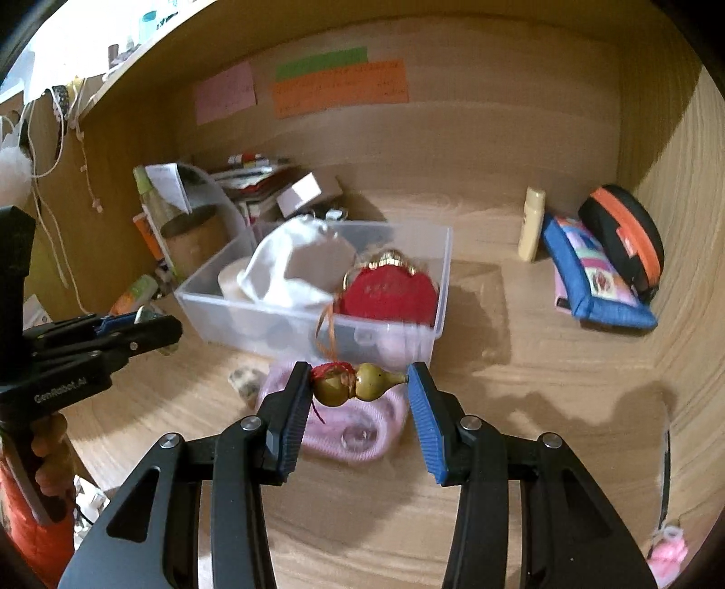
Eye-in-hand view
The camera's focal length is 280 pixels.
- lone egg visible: false
- farther from lens, the point at 455,287 or the blue pouch: the point at 455,287
- wooden worktop visible: true
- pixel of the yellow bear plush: not found
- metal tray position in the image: not in frame
- lens-to-little green gourd charm distance: 116 millimetres
- the point at 579,333 → the small cream bottle at 531,224 length: 152 millimetres
